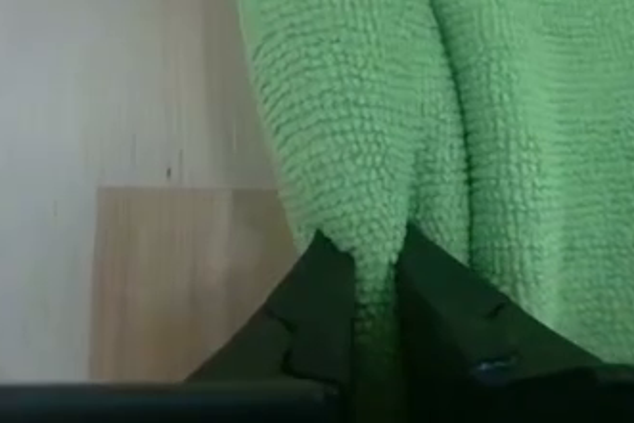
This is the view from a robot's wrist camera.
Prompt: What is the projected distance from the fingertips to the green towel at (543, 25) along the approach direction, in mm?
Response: 21mm

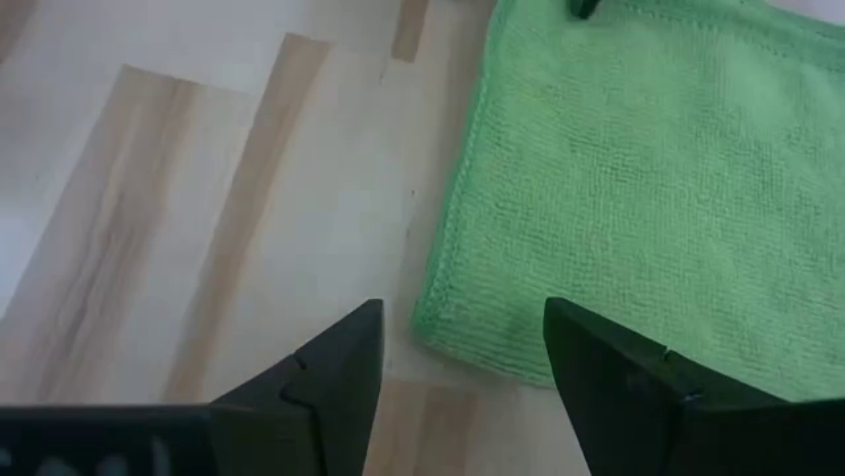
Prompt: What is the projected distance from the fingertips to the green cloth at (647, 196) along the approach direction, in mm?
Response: 42mm

